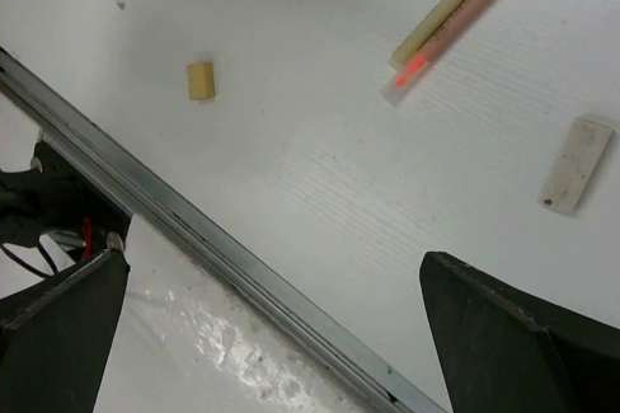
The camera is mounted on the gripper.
closer to camera: the pale eraser at (577, 164) or the metal rail?
a) the pale eraser
b) the metal rail
a

Check the length of the pale eraser at (577, 164).
a) 55 millimetres
b) 98 millimetres
a

What is the distance between the metal rail at (249, 276) and the small beige eraser at (200, 81), measured point to point?
a) 91 millimetres
b) 22 millimetres
c) 44 millimetres
d) 188 millimetres
d

Is it the red pen or the small beige eraser at (200, 81) that's farther from the camera?
a) the red pen
b) the small beige eraser
b

